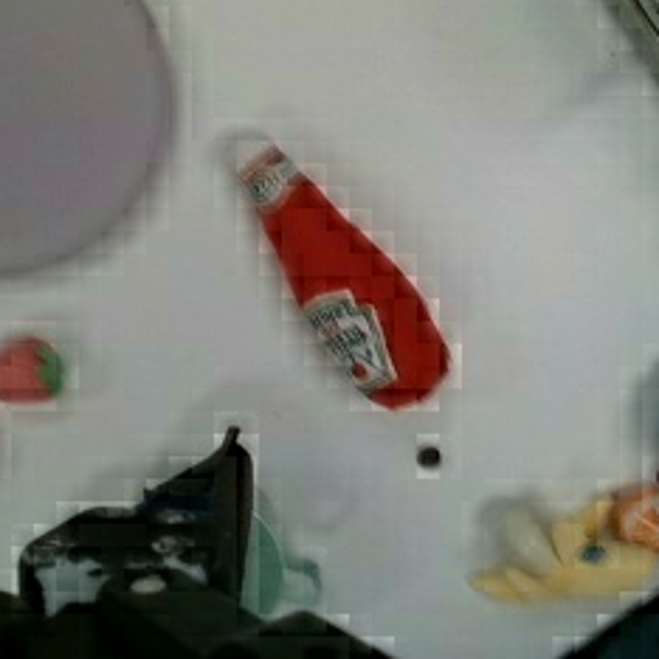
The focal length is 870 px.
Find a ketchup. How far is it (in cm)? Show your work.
Location: (359, 299)
Edge pixels: (262, 154), (424, 398)
Size in the image = √((424 - 262)² + (398 - 154)²) = 293 px
Actual size ≈ 17.1 cm
Distance = focal length × actual size / size in the image = 870 × 17.1 / 293 = 50.8 cm
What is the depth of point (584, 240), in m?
0.536
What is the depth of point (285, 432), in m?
0.538
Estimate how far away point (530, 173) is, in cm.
53.3
